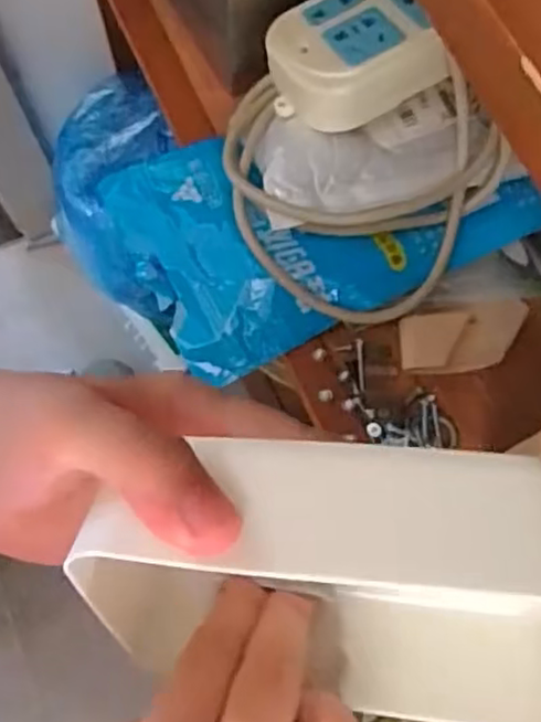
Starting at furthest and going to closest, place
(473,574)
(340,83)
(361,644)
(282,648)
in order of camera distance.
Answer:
(340,83) > (361,644) > (282,648) > (473,574)

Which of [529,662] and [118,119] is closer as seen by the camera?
[529,662]

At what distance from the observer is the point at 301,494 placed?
0.577 feet

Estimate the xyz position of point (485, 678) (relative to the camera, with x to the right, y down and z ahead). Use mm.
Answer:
(64, 94, 223)

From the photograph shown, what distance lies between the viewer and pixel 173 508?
0.550ft

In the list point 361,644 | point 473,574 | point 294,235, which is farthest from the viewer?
point 294,235

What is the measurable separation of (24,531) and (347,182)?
0.258 metres

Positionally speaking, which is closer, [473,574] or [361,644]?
[473,574]

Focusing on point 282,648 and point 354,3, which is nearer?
point 282,648

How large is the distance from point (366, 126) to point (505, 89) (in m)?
0.313

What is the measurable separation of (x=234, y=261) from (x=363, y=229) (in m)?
0.075

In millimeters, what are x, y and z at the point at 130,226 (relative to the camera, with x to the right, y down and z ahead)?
(-84, -80, 437)

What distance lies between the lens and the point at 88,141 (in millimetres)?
593

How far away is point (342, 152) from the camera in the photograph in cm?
40.4

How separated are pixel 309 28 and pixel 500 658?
32.0 centimetres

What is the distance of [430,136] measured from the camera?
41.4 cm

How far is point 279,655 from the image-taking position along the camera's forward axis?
20.7 centimetres

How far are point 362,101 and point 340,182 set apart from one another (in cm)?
4.3

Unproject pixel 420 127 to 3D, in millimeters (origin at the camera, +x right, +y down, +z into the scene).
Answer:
(83, -130, 415)

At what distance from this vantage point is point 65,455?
185 millimetres

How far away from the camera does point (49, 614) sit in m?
0.687

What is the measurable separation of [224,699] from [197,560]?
49mm

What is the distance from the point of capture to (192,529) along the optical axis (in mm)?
166
